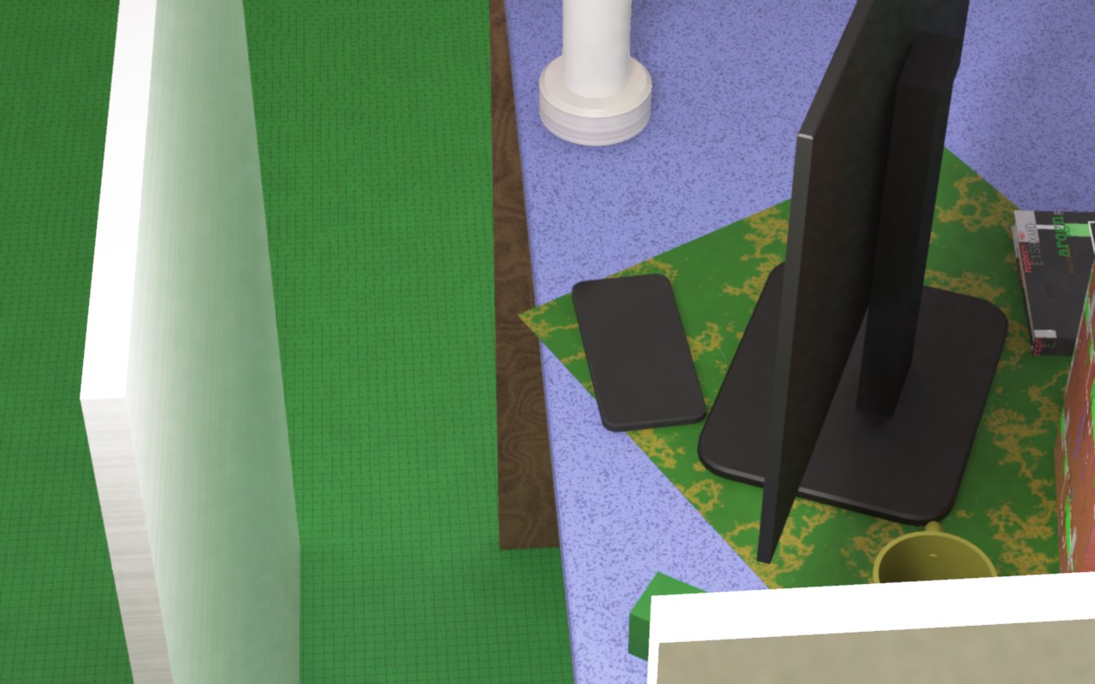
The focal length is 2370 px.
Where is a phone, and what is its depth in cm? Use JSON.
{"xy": [637, 353], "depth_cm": 160.7}
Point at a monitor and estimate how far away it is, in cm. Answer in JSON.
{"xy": [846, 267], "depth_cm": 136.8}
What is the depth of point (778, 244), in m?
1.70
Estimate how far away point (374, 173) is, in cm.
294.3
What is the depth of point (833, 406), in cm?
156.8
